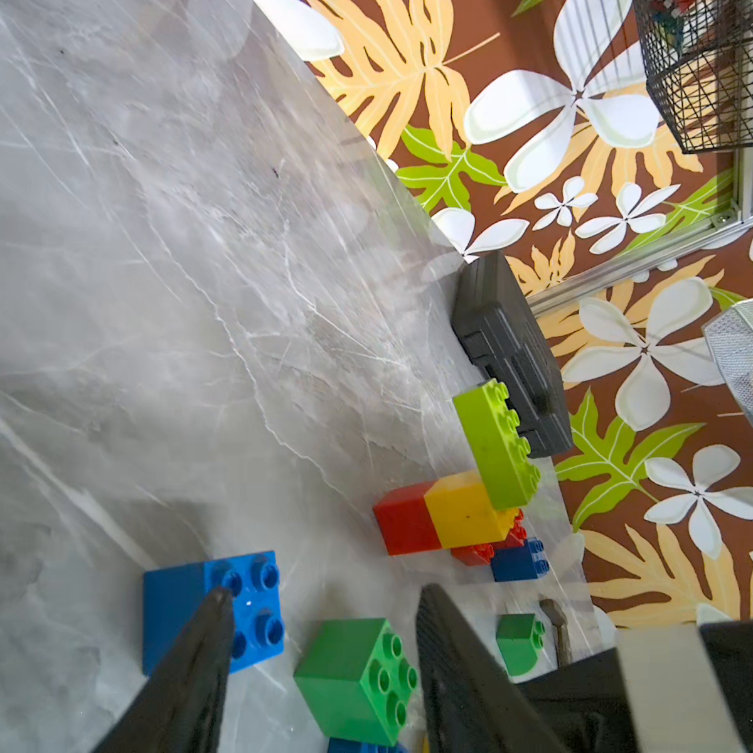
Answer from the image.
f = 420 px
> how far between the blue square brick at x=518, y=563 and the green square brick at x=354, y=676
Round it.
11 in.
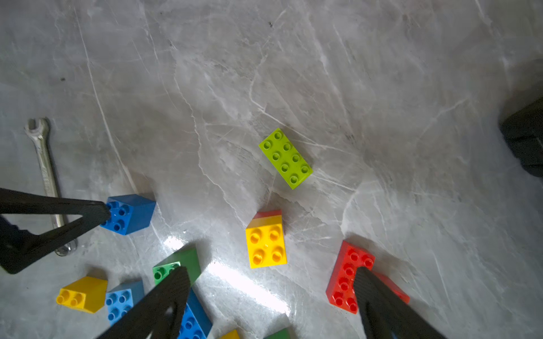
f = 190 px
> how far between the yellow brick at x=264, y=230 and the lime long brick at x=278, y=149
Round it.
4 in.
